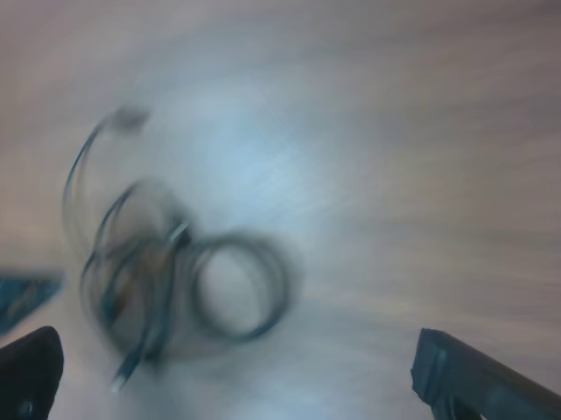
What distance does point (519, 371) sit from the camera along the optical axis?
187 millimetres

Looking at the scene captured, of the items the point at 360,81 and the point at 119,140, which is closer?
the point at 360,81

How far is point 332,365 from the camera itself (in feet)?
0.78

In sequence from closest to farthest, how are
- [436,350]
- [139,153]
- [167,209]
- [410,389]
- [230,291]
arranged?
[436,350], [410,389], [230,291], [167,209], [139,153]

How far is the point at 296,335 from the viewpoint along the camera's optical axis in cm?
25.1

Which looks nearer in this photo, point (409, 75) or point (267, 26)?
point (409, 75)

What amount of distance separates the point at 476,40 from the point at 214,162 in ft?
0.60

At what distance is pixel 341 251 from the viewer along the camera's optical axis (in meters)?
0.23

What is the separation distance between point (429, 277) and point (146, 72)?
0.945 feet

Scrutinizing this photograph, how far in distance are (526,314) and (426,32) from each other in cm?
15.0

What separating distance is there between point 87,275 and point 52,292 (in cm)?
5.9

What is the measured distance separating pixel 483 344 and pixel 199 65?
26.8cm

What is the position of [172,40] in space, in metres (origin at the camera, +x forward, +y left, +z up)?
(0.318, 0.093, 0.147)

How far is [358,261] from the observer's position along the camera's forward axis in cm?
22.9

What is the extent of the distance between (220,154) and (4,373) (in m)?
0.23

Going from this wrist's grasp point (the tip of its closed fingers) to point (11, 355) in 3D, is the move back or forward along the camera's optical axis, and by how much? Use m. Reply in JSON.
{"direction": "back", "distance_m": 0.025}

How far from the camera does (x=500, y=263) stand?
19.2cm

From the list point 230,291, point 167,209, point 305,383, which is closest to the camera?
point 305,383

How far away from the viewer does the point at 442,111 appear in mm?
206

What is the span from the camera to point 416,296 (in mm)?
212

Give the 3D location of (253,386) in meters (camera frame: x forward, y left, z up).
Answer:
(0.269, 0.020, -0.126)

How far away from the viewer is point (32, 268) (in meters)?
0.46

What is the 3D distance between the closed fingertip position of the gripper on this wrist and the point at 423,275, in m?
0.14

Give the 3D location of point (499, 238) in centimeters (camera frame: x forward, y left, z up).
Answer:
(19.2, -10.5, -1.4)

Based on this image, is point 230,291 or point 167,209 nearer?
point 230,291

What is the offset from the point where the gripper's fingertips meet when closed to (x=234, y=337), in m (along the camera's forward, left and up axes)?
(0.184, 0.025, -0.060)

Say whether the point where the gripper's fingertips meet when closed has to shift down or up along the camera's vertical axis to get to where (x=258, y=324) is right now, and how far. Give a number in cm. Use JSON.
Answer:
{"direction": "down", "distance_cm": 4.7}
